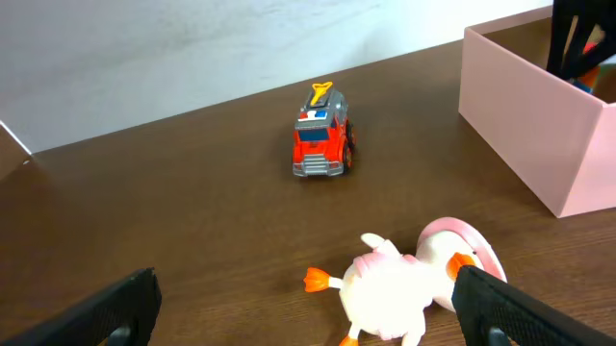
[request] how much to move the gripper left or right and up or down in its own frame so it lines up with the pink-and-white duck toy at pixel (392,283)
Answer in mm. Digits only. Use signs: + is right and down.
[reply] 52, 73
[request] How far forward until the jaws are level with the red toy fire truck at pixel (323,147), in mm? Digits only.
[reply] 234
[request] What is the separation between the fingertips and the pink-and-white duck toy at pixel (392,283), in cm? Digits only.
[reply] 11.5
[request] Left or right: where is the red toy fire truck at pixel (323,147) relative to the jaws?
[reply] right
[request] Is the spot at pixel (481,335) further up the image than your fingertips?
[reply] no
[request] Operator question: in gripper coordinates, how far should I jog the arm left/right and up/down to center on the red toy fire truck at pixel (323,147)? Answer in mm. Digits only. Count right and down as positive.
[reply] 16, 47
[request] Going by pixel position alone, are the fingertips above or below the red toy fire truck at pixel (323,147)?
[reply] below
